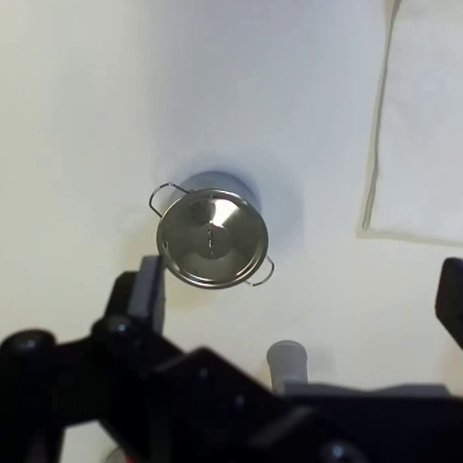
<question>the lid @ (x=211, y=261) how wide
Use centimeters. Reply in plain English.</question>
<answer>The estimated width of the lid @ (x=211, y=261) is 9.7 centimeters.</answer>
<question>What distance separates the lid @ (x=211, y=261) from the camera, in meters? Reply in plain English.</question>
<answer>The depth of the lid @ (x=211, y=261) is 0.445 meters.</answer>
